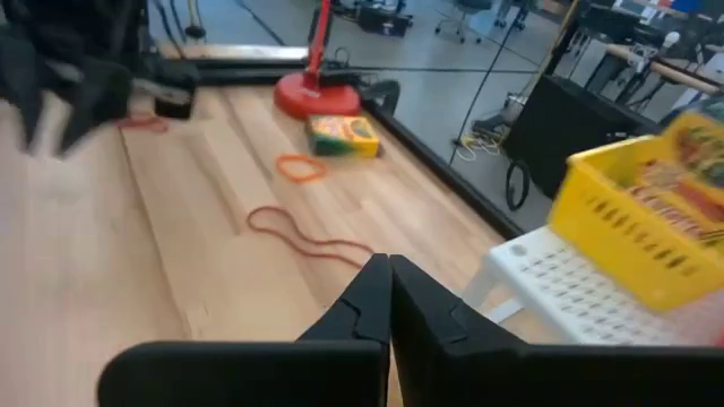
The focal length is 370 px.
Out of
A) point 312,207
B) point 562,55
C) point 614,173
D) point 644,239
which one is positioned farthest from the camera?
point 562,55

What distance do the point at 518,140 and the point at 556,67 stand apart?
2.219 ft

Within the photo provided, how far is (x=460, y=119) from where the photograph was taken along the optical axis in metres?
2.893

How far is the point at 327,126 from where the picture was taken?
53.8cm

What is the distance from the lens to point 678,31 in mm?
2135

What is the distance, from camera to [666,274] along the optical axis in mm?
215

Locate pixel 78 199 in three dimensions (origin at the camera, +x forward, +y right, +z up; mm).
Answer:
(364, -282, 6)

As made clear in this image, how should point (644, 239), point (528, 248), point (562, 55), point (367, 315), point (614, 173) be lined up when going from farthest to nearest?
point (562, 55)
point (614, 173)
point (528, 248)
point (644, 239)
point (367, 315)

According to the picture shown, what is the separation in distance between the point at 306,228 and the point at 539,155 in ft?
7.527

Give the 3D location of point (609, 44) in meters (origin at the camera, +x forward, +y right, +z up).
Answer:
(2.263, 1.567, 1.009)

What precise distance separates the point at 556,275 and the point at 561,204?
55 mm

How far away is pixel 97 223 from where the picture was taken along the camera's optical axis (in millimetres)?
349

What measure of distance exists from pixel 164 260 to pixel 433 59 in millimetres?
3935

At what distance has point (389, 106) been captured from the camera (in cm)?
70.5

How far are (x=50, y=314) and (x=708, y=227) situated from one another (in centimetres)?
48.3

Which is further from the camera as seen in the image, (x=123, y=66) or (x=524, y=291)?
(x=123, y=66)

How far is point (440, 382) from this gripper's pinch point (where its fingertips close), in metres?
0.052

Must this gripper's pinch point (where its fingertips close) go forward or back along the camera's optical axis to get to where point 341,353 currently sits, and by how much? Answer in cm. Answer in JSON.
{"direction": "back", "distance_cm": 7.6}

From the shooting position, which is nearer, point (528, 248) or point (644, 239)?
point (644, 239)

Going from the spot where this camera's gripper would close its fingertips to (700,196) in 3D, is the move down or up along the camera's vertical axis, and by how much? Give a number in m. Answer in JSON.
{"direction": "up", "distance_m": 0.025}

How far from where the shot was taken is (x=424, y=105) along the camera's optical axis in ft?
9.607

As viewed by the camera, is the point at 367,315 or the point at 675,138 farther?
the point at 675,138

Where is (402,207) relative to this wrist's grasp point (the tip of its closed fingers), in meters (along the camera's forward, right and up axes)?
(0.372, 0.046, 0.016)

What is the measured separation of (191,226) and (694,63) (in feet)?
9.872

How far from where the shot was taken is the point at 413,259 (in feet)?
1.355

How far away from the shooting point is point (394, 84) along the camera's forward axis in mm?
695

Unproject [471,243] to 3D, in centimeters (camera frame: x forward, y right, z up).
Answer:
(45.8, 14.1, -4.8)
